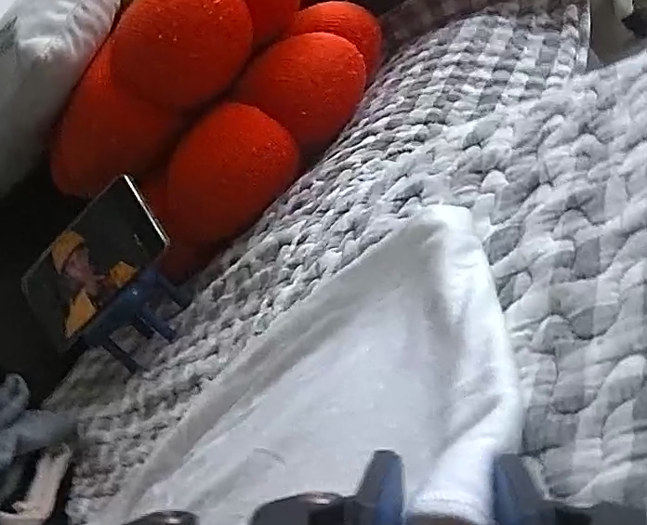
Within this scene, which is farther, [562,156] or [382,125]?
[382,125]

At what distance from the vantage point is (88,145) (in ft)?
2.038

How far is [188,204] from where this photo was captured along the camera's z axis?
0.596 meters

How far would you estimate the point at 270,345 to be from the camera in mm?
286

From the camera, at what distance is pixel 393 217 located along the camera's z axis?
33.1 cm

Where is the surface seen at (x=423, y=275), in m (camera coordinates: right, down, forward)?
(0.036, 0.005, 0.248)

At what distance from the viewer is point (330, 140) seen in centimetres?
62.5

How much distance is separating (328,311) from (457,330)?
2.90 inches

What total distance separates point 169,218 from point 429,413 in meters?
0.451

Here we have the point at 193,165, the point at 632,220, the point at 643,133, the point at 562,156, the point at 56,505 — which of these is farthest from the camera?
the point at 193,165

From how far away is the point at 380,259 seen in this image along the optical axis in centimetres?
26.7

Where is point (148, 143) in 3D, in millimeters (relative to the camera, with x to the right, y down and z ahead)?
(-161, -108, 613)

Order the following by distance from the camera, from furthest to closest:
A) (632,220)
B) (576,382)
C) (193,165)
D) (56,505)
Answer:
(193,165)
(56,505)
(632,220)
(576,382)

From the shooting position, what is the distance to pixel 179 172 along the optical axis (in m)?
0.599

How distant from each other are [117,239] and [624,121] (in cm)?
42.3

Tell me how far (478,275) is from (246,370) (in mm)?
111

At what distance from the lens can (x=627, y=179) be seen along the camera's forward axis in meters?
0.222

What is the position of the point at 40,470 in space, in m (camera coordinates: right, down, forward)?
(-0.235, 0.162, 0.511)

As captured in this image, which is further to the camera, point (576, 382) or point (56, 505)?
point (56, 505)

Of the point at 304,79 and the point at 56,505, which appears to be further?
the point at 304,79

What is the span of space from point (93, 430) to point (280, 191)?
0.256 m

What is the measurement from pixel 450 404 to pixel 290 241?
289 mm

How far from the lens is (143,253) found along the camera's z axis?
0.550m
